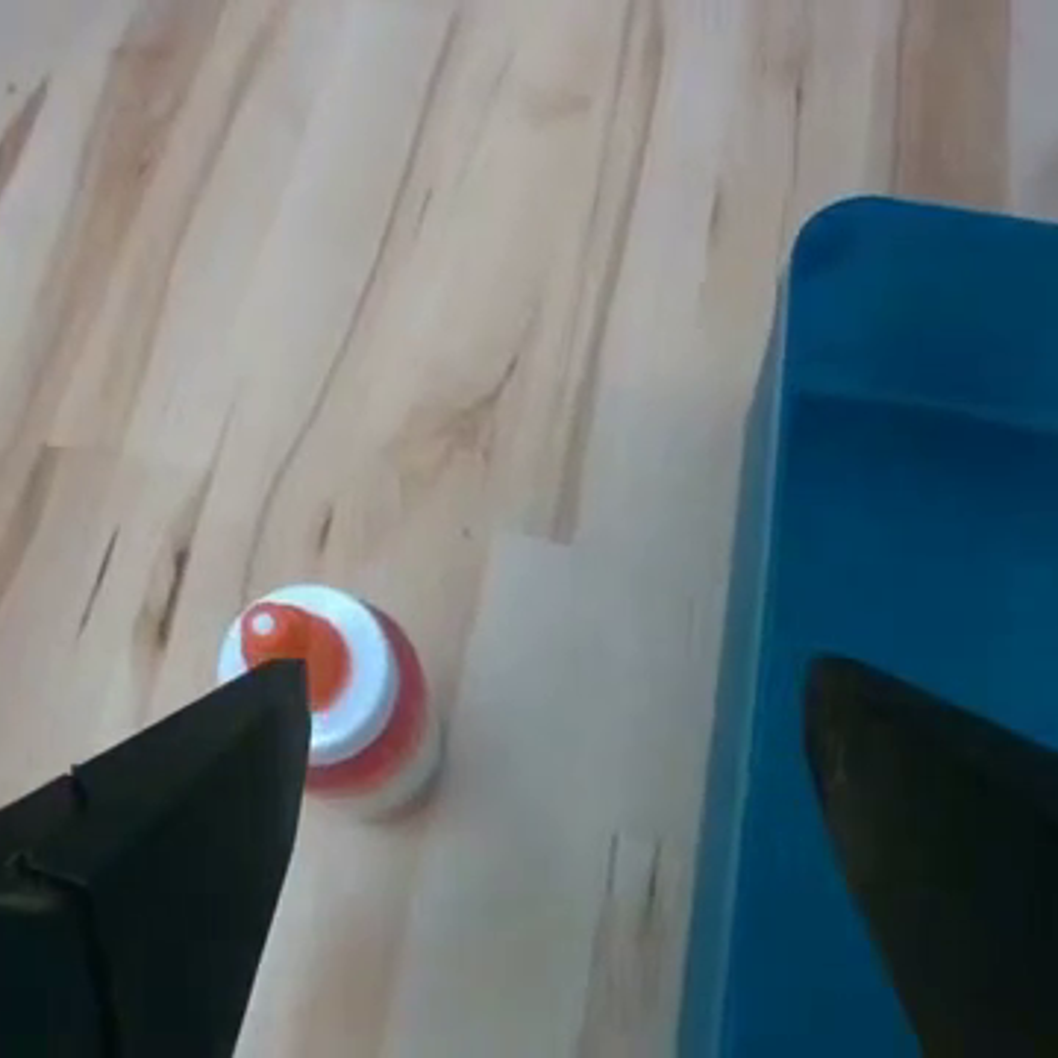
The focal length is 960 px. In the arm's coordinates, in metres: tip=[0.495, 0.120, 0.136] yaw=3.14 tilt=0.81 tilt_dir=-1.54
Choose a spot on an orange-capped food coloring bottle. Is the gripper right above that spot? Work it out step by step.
Orange-capped food coloring bottle: at (374, 745)
Spot straight below the gripper: (543, 863)
Offset right in the image ≈ -0.029 m
Offset up in the image ≈ 0.008 m
Image right, in the arm's axes = (cos(yaw), sin(yaw)) = (cos(3.14), sin(3.14)) = (-1.000, 0.002)
Image up, in the arm's axes = (-sin(yaw), cos(yaw)) = (-0.002, -1.000)
Move = offset right × image right + offset up × image up = -0.029 × (-1.000, 0.002) + 0.008 × (-0.002, -1.000) = (0.029, -0.008) m
Target = tip + move = (0.495, 0.120) + (0.029, -0.008) = (0.524, 0.112) m
Length of the move = √(0.029² + (-0.008)²) = 0.030 m
Lined up (within 0.02 m)? 0.030 ≥ 0.02, so no
